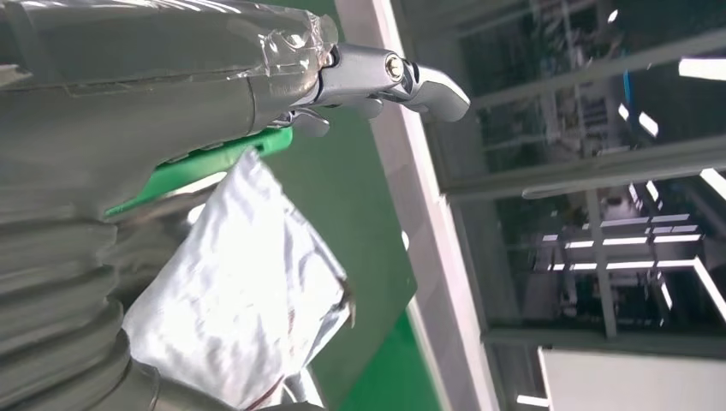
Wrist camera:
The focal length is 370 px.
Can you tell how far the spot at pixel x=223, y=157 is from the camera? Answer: That's 0.294 metres.
